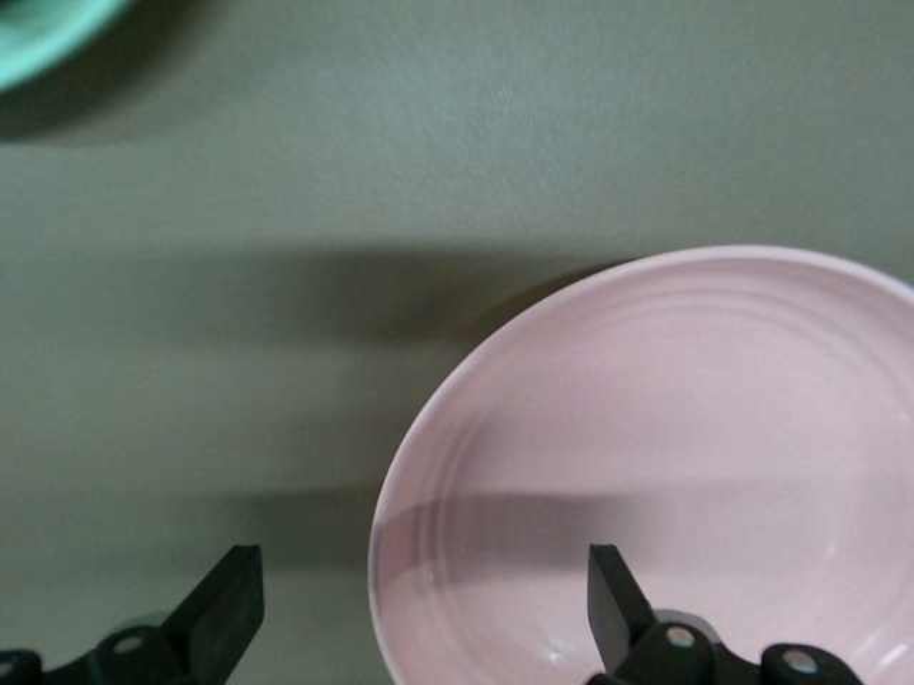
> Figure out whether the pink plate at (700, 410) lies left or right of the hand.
right
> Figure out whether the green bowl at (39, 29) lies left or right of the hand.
left
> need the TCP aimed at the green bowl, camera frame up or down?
up
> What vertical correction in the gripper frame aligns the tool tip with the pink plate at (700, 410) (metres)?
up: 0.043 metres
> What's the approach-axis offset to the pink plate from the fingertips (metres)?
0.010 metres
